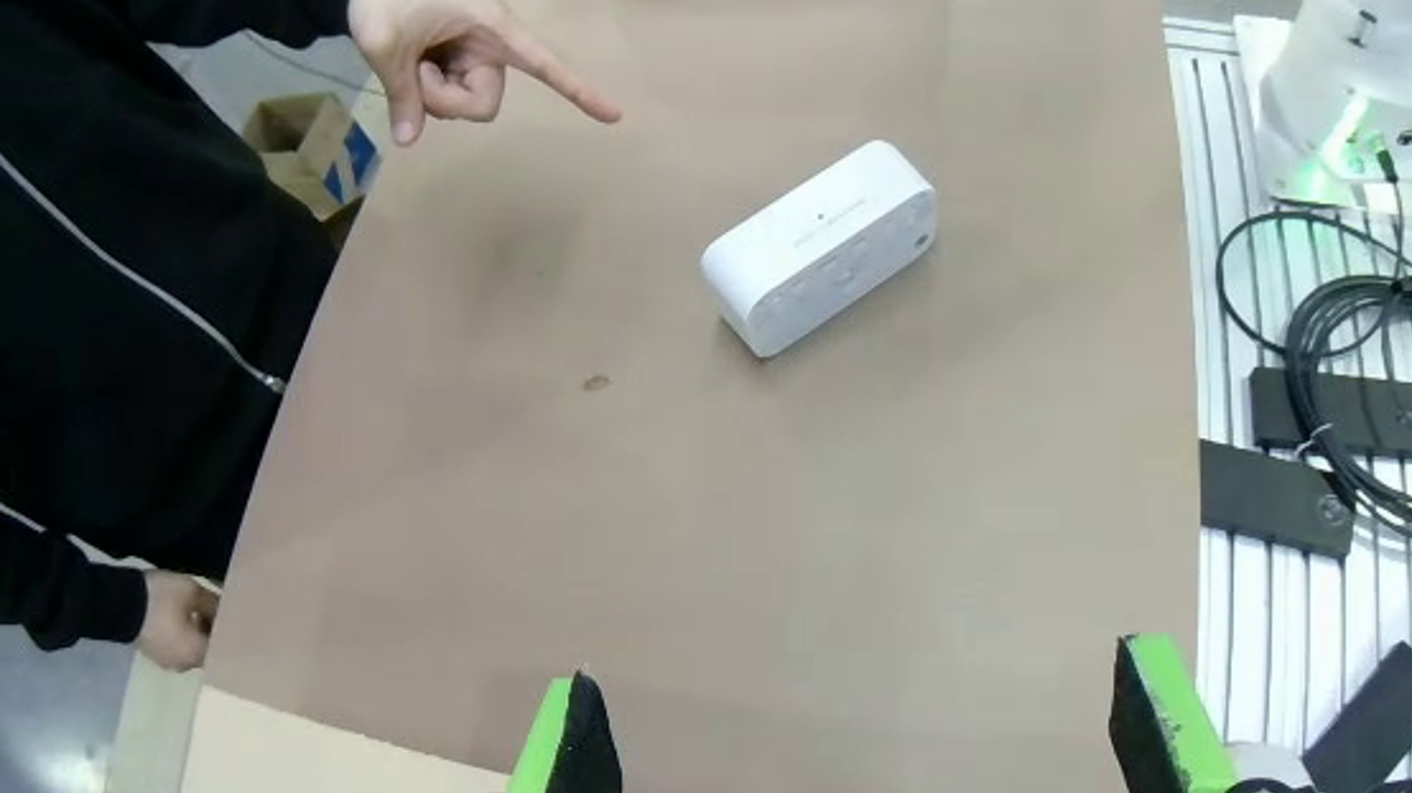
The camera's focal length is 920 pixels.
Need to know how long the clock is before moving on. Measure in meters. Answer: ~0.137 meters
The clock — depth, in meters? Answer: ~0.491 meters
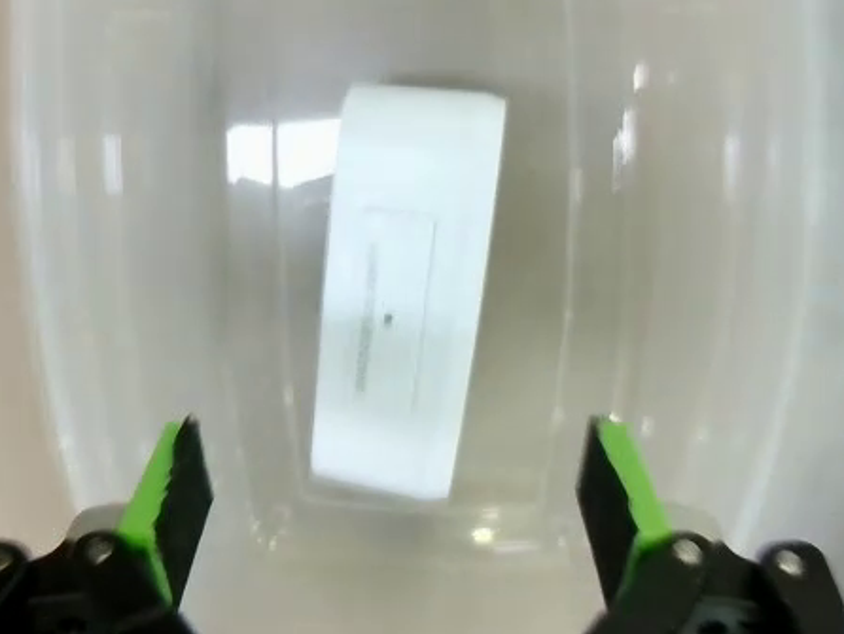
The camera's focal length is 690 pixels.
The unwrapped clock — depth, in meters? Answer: ~0.203 meters
